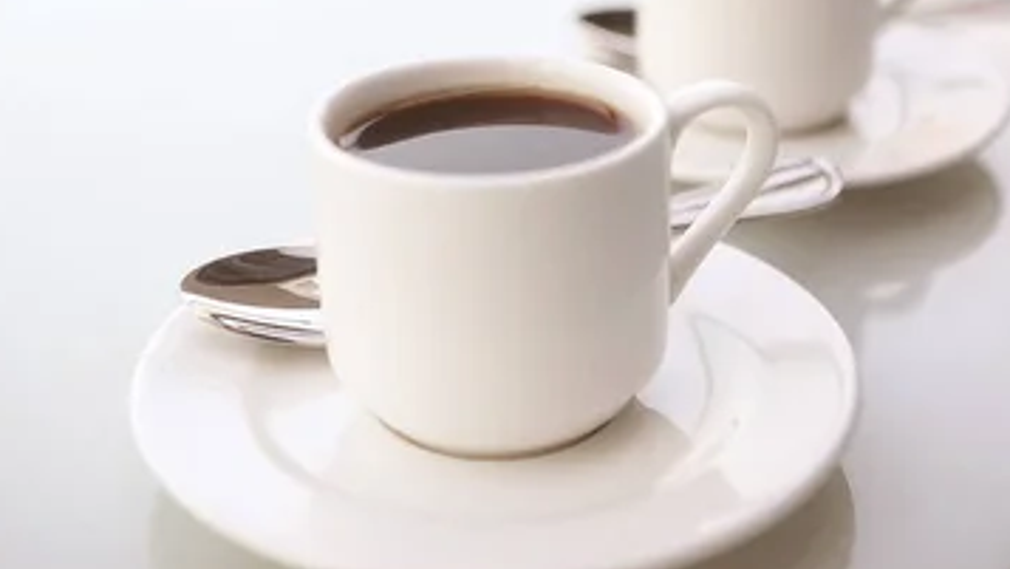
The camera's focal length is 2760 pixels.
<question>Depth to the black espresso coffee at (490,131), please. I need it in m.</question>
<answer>~0.488 m</answer>
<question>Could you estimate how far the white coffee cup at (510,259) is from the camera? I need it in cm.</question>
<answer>~44.9 cm</answer>
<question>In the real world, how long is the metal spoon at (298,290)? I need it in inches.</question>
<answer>~4.8 in</answer>
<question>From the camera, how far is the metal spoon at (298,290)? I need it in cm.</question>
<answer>~50.7 cm</answer>
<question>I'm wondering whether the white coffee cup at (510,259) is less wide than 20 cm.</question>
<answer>Yep</answer>
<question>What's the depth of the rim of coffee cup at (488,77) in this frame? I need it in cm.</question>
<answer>~50.3 cm</answer>
